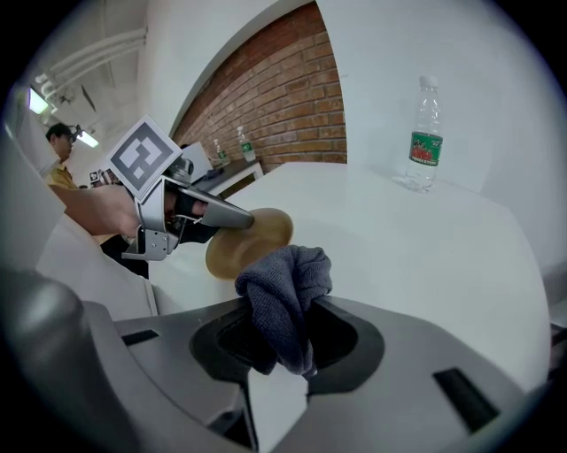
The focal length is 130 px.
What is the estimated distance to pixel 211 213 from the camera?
0.468 ft

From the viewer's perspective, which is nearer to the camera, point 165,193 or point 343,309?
point 343,309

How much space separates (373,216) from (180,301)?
1.127 ft

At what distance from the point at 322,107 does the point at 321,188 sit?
43.2cm

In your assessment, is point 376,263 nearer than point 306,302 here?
No

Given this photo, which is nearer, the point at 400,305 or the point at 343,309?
the point at 343,309

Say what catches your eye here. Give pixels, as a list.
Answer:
- clear water bottle (425, 133)

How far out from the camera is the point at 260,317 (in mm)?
77

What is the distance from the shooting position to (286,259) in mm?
109

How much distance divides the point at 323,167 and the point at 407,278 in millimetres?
375

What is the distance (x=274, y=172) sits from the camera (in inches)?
18.12

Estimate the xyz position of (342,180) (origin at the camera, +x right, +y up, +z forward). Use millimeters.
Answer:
(138, 122, 311)

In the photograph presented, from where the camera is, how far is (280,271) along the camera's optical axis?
9.6 cm

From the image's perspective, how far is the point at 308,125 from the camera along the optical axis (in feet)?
1.714

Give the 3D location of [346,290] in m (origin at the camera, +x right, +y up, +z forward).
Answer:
(0.065, -0.069, 0.133)

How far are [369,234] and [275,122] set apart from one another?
0.732 meters

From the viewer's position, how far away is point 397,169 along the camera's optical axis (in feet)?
0.934

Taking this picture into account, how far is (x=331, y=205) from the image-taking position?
24.8 centimetres
